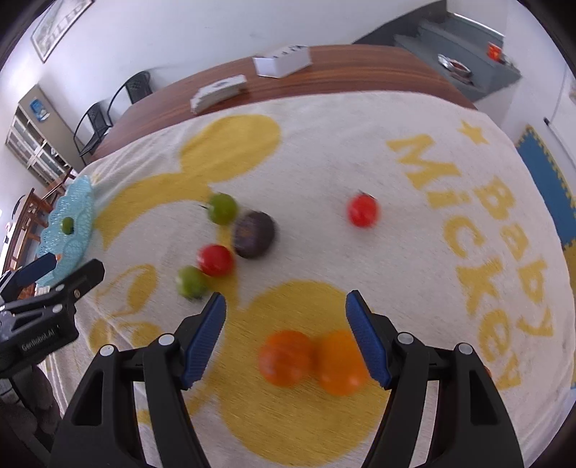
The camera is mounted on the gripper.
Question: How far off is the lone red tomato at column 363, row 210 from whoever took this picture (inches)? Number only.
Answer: 6.6

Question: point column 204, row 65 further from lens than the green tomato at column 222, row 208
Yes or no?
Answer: yes

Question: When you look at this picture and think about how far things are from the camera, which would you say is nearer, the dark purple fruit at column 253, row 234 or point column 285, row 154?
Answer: dark purple fruit at column 253, row 234

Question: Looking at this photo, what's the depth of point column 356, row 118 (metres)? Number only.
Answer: 0.250

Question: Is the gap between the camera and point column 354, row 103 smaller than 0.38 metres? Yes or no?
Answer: yes

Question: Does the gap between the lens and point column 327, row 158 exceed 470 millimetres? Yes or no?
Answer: no

